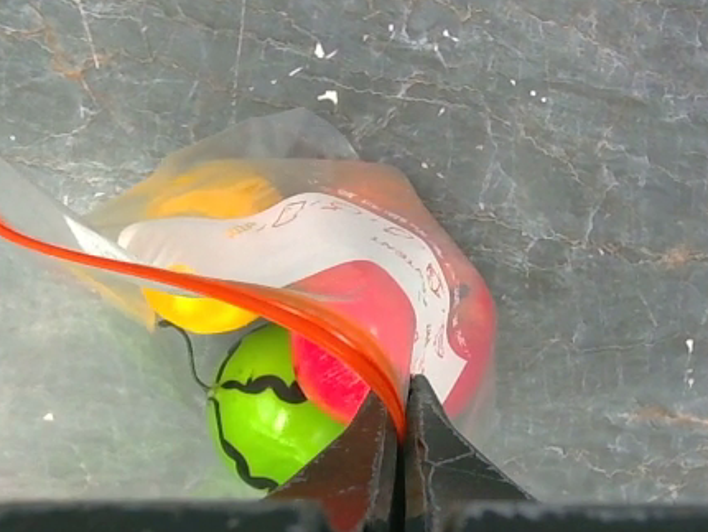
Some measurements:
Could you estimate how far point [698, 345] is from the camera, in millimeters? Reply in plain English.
In this image, the depth of point [698, 345] is roughly 386 mm.

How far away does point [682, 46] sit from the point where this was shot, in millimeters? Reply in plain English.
Point [682, 46] has a depth from the camera of 380 mm.

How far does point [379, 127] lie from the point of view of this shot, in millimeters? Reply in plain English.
The depth of point [379, 127] is 367 mm.

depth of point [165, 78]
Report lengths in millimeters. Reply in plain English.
In camera coordinates, point [165, 78] has a depth of 358 mm.

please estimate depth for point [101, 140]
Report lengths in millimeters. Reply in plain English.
The z-distance from the camera to point [101, 140] is 356 mm.

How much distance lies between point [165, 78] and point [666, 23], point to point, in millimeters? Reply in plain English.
The distance from point [165, 78] to point [666, 23] is 291 mm.

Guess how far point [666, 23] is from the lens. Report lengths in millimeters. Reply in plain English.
The camera is separated from point [666, 23] by 379 mm.

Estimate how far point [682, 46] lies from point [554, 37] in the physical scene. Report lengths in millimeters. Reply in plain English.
As the crow flies, point [554, 37] to point [682, 46] is 82 mm.

